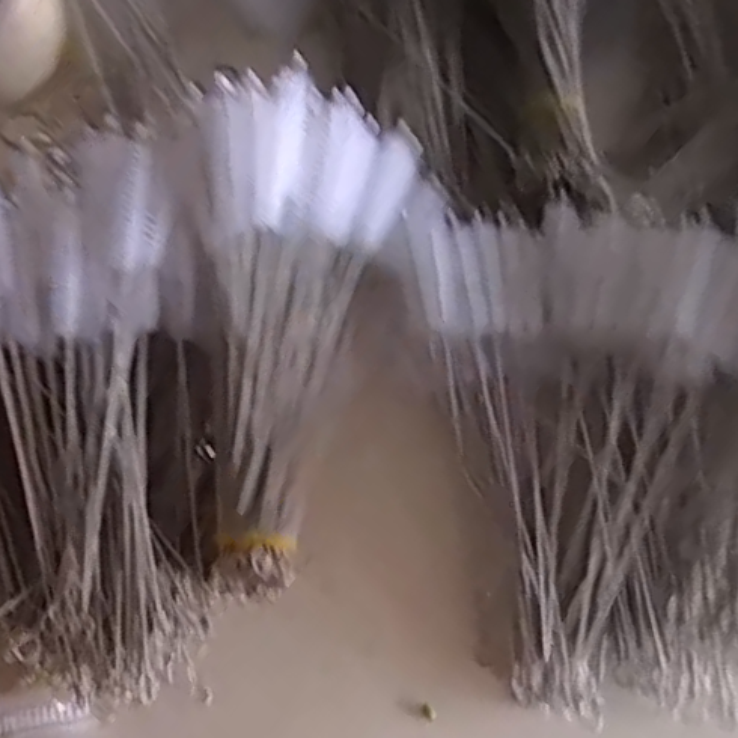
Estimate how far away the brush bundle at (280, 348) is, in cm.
36.9
